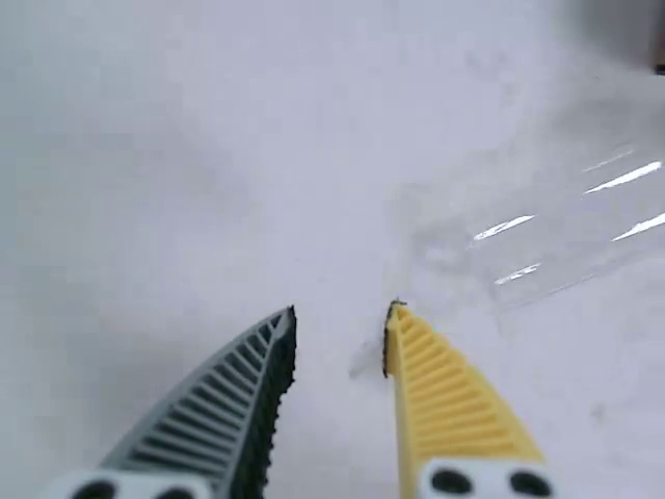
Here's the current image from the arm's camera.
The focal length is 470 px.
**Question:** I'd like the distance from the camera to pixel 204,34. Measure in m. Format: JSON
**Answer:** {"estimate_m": 0.186}

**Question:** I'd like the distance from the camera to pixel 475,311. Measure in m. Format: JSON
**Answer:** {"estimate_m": 0.208}

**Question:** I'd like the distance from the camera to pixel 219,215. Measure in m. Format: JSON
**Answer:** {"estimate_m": 0.205}

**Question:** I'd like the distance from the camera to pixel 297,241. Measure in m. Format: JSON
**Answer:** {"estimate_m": 0.206}

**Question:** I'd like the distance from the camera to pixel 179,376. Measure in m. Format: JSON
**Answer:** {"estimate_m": 0.229}

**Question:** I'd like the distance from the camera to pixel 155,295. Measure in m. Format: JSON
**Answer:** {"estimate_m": 0.218}

